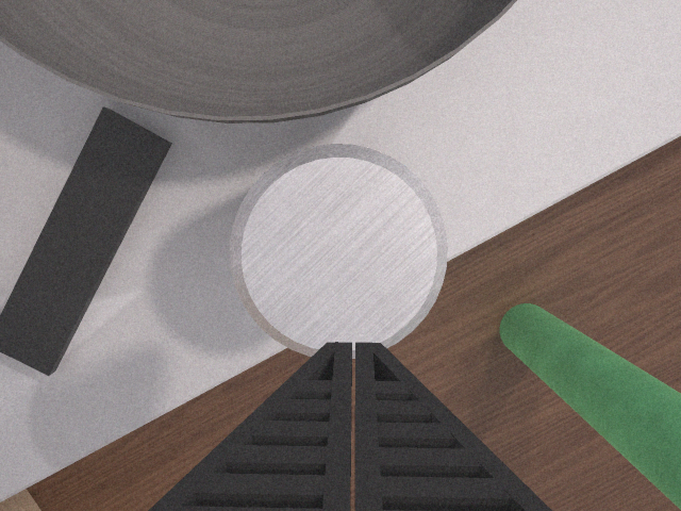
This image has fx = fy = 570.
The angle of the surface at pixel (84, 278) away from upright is 90 degrees.
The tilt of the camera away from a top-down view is 8 degrees.
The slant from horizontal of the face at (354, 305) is 0 degrees.
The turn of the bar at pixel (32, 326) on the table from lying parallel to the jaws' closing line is 61 degrees.
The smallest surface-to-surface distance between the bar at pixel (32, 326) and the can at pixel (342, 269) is 2.1 in.
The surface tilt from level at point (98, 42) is 51 degrees.
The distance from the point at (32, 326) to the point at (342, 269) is 7.7 in.
